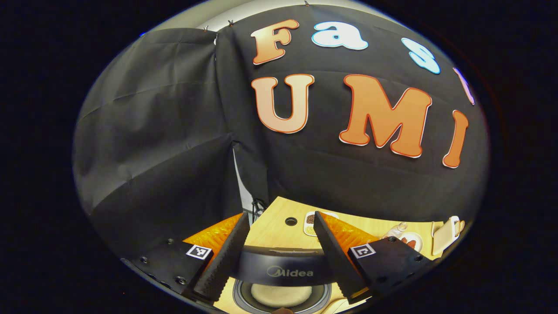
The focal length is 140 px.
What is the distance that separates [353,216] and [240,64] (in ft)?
3.879

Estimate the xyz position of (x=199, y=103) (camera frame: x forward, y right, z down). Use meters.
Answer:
(0.636, -0.450, -0.358)

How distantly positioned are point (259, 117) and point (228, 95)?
0.291 metres

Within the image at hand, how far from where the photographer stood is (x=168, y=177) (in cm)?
51.3

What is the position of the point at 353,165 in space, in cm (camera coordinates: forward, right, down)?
(55.0, 32.6, 3.2)

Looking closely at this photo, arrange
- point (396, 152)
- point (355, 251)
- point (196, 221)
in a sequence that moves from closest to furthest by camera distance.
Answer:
point (355, 251)
point (396, 152)
point (196, 221)

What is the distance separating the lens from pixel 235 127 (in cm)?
86.5

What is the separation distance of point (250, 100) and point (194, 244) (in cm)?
83.1

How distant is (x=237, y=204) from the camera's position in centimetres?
121.0

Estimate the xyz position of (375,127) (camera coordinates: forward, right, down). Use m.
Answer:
(0.422, 0.366, -0.137)

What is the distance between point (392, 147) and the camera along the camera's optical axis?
0.411 meters

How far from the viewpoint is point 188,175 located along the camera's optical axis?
63.7 cm

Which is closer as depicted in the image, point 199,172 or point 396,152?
point 396,152

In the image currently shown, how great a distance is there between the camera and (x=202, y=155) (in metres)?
0.711

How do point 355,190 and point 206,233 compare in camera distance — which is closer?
point 206,233

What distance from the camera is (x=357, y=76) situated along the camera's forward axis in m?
0.375

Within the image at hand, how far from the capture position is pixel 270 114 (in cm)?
68.8

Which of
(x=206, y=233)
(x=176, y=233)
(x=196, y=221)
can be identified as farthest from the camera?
(x=196, y=221)

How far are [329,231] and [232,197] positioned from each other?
1.142 meters

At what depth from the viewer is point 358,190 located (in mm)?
581

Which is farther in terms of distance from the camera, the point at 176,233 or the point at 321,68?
the point at 176,233

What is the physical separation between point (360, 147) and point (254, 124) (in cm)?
61.1

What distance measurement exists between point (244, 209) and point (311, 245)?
3.508 feet
